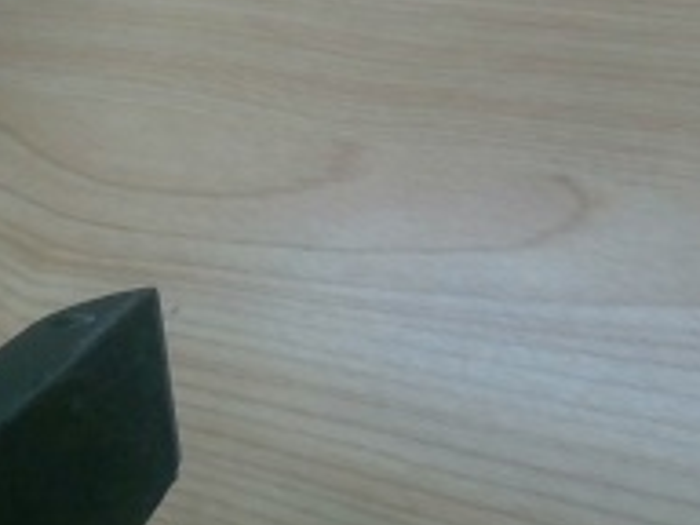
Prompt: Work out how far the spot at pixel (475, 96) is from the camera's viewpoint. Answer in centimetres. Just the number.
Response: 13.5

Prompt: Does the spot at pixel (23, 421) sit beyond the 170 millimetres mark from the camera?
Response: No

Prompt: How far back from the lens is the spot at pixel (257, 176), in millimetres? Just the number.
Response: 146

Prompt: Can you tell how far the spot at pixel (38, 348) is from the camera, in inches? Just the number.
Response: 3.1

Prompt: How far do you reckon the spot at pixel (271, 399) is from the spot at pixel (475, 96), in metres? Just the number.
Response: 0.061

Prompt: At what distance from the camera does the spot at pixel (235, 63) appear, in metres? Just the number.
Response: 0.158

